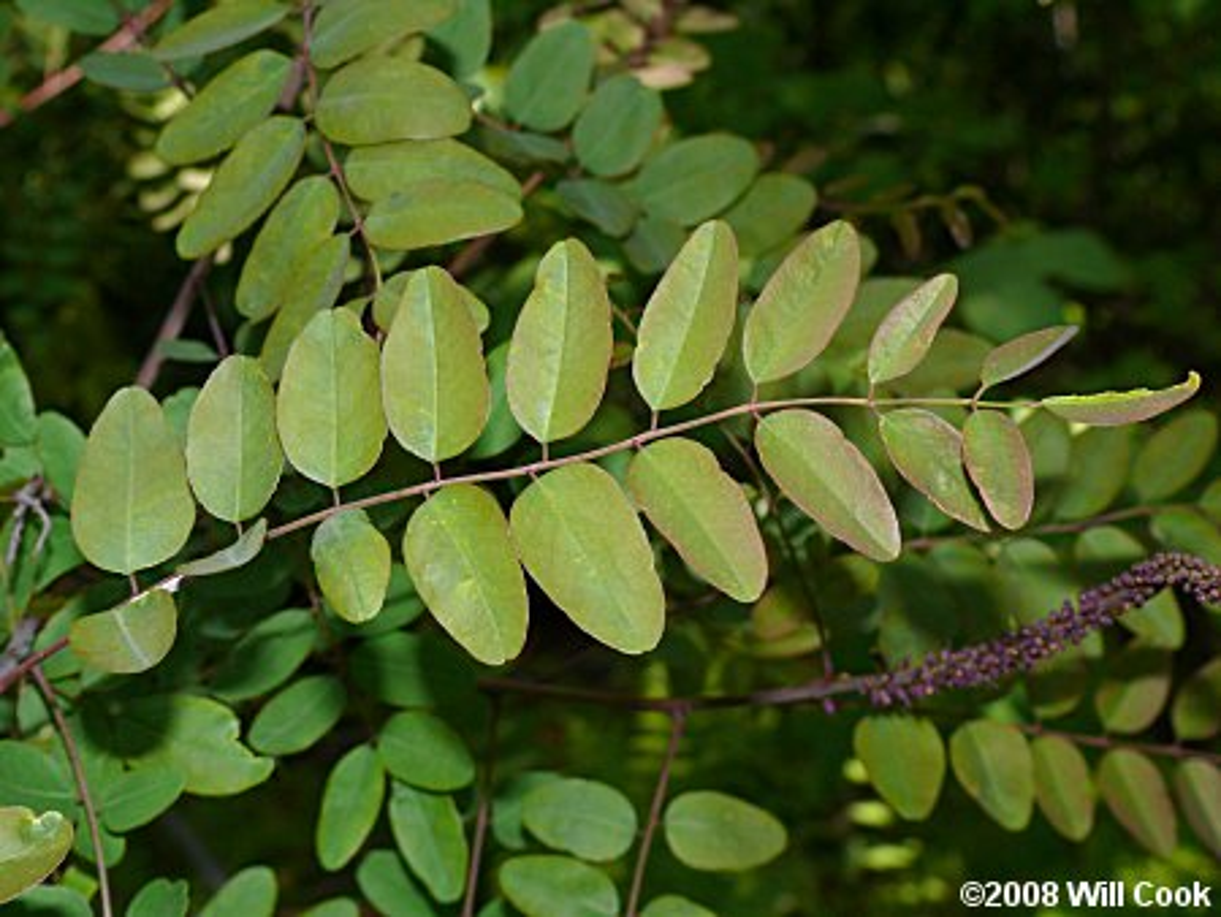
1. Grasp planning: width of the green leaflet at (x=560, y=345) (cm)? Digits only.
1.6
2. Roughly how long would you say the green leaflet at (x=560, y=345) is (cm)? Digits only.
3.3
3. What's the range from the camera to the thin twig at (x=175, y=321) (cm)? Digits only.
52.9
